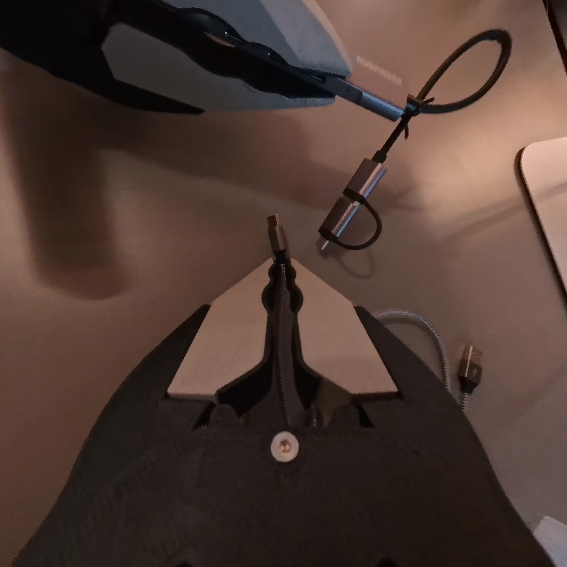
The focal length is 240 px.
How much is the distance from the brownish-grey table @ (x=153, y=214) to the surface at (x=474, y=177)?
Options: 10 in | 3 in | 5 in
10 in
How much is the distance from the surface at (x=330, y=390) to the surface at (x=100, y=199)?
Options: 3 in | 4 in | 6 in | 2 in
6 in
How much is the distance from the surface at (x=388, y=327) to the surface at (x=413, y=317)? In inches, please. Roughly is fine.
1 in
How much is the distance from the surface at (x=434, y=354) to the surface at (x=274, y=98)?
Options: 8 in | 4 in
8 in
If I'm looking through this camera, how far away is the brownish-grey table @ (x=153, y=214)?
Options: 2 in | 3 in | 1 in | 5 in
5 in
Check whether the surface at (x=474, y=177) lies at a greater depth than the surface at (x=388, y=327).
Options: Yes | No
Yes
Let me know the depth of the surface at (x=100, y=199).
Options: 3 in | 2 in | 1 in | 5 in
5 in
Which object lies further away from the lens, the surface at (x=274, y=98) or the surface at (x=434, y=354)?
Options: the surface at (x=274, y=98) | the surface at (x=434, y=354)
the surface at (x=434, y=354)
